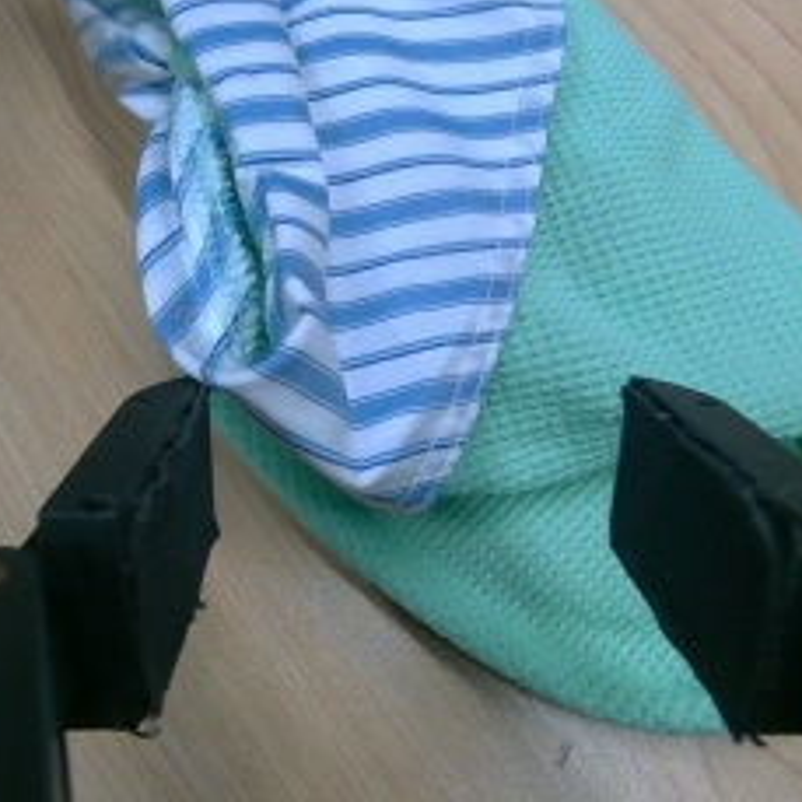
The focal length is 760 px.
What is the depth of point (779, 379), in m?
0.13
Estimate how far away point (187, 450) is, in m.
0.09
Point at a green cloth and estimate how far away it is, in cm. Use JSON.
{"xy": [688, 288], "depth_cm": 13.6}
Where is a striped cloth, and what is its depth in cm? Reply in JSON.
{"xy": [337, 85], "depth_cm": 13.6}
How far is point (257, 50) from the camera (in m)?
0.13
